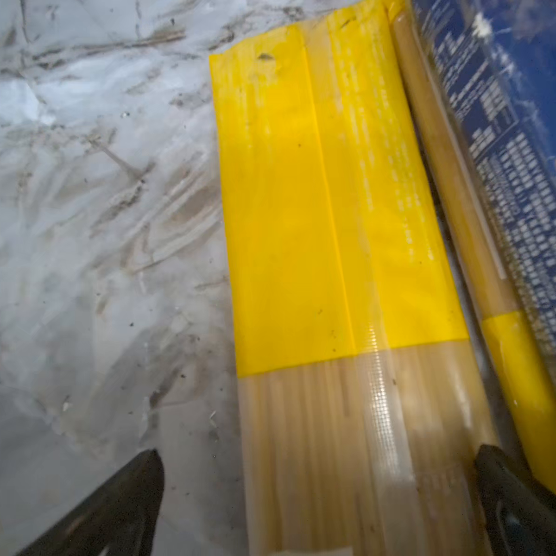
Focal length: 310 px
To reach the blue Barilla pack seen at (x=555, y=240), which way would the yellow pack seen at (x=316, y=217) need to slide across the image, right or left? right
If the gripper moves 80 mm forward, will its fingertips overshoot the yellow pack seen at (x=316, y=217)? yes
